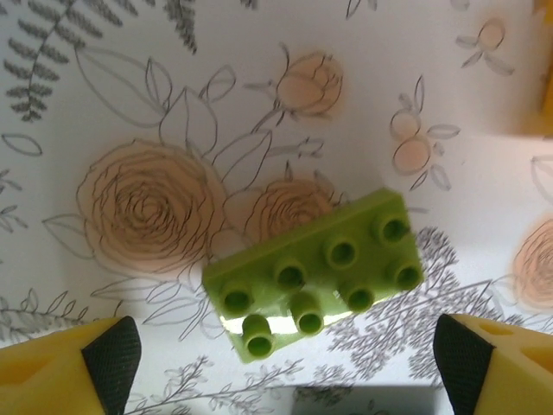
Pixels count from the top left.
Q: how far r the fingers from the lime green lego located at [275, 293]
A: 0.011 meters from the fingertips.
